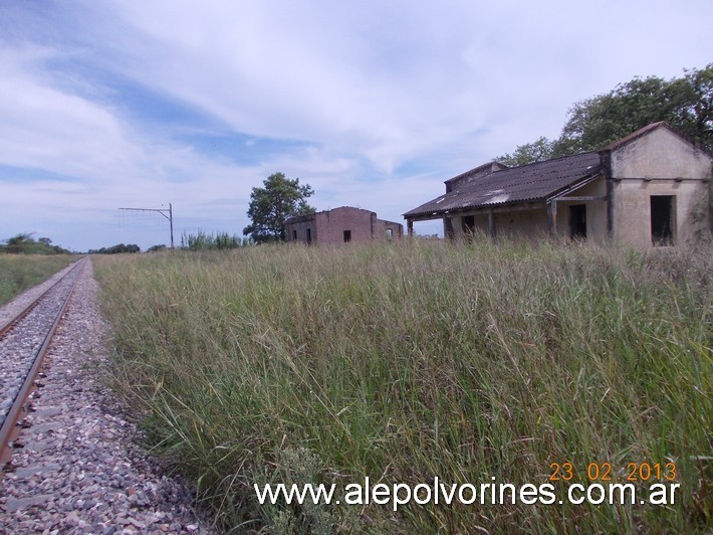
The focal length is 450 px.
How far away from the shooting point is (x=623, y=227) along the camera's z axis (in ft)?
51.0

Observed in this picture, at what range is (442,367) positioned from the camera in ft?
10.3

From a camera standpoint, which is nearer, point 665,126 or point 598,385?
point 598,385

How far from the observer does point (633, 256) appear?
219 inches

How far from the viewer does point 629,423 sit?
2.10 meters

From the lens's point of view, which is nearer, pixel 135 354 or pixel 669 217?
pixel 135 354

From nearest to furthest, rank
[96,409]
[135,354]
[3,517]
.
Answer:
[3,517], [96,409], [135,354]

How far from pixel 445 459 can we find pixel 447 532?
416mm

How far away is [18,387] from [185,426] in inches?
143

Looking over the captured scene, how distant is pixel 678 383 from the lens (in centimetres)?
228

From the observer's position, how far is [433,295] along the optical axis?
418 cm

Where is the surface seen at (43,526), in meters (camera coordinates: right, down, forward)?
(-1.96, 1.62, 2.83)

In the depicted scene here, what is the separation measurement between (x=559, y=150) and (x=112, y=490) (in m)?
40.8

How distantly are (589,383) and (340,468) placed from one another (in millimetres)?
1533

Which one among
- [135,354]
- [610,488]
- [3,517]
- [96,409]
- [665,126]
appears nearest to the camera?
[610,488]

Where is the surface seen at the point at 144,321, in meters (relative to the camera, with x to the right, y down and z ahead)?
(-3.14, 0.80, 6.71)

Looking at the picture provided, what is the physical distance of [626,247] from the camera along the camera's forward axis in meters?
7.11

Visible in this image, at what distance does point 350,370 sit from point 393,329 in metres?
0.49

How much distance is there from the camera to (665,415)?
2084mm

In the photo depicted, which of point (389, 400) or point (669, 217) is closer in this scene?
point (389, 400)

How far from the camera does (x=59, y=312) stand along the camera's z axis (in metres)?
12.4

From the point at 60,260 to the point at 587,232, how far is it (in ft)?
208

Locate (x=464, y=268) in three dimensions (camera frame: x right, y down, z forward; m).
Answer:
(1.21, 0.01, 5.08)
